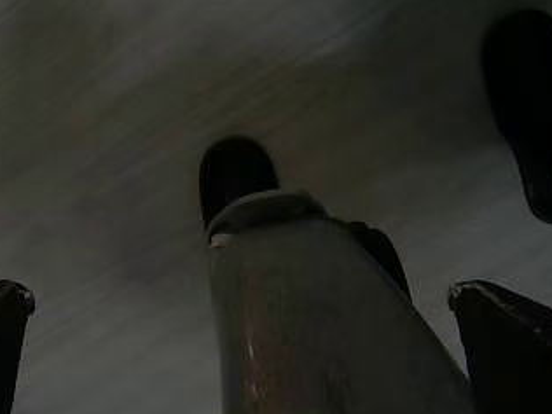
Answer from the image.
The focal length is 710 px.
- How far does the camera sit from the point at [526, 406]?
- 9.2 cm
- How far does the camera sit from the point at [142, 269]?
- 60.8 cm
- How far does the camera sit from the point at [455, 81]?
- 60.4 cm
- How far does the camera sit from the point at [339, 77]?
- 59.5 cm
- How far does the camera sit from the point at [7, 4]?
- 56.0 cm
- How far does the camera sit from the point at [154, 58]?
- 57.8 cm
